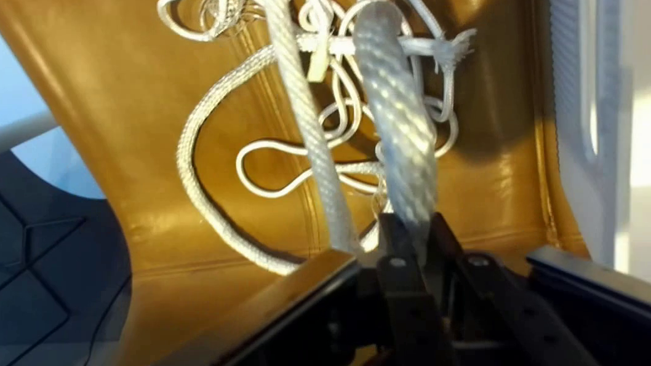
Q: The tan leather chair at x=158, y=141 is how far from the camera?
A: 44.0 cm
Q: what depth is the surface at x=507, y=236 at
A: 36.9 cm
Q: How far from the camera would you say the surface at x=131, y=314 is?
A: 46.2 cm
